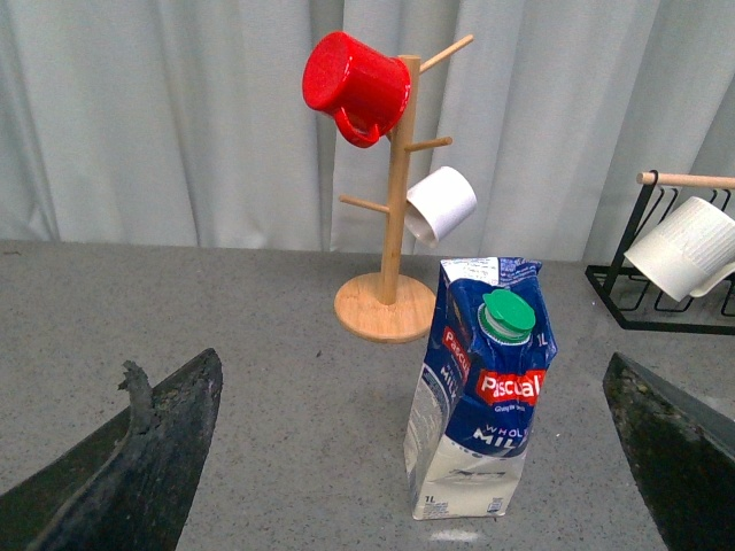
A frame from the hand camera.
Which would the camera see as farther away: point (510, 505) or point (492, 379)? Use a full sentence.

Looking at point (510, 505) and point (492, 379), the one further back is point (510, 505).

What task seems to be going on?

A robot gripper seems to be handling items on a table, perhaps about to grasp the carton.

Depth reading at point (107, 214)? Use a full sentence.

Measured from the camera, point (107, 214) is 65.8 cm away.

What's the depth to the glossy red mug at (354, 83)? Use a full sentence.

Relative to the camera, the glossy red mug at (354, 83) sits at a depth of 36.9 cm.

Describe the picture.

A gripper's two dark fingers frame a grey tabletop with a blue and white Pascual milk carton, a wooden stand holding a red mug and a white mug, and a black rack with another white mug, in front of a pale curtain.

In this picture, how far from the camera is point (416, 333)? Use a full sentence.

Along the camera's viewing axis, point (416, 333) is 53.2 cm out.

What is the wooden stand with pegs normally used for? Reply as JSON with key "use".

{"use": "hanging mugs"}

